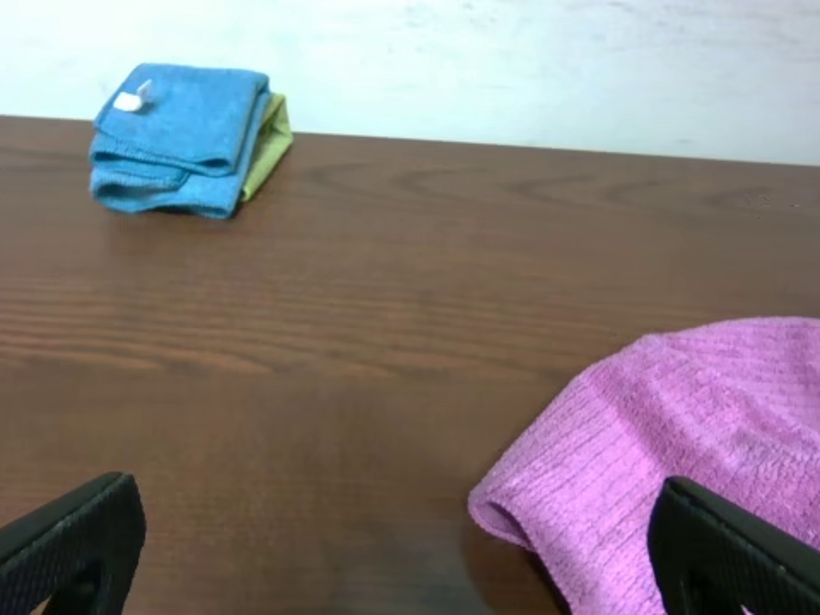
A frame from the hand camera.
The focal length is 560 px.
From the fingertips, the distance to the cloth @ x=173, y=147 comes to 412 mm.
